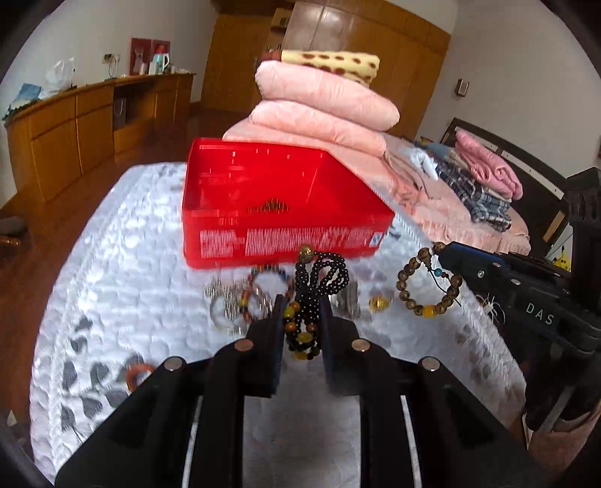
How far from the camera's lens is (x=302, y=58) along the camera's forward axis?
752 millimetres

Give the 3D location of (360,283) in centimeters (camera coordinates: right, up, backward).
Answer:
(6.9, -4.3, -26.4)

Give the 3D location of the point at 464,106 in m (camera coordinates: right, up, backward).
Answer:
(1.989, 1.715, -1.905)

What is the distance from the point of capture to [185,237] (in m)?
0.194

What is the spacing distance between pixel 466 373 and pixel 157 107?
2568mm

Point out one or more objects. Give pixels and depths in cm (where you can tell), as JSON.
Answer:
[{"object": "bed", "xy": [124, 263], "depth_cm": 19.2}, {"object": "colorful bead bracelet", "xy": [263, 285]}]

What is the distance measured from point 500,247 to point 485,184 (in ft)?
1.515

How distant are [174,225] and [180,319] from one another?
134mm

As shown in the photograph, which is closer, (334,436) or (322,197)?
(334,436)

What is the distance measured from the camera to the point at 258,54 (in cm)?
268.9

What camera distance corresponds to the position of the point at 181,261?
0.727 feet

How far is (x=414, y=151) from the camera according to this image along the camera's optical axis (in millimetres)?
1088

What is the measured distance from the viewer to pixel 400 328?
225 millimetres

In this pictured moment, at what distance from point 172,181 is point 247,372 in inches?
14.30

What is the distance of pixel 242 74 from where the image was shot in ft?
9.551

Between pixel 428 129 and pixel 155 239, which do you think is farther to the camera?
pixel 428 129

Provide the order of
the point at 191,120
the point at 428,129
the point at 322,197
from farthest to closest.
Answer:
1. the point at 428,129
2. the point at 191,120
3. the point at 322,197

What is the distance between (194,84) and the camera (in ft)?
8.976
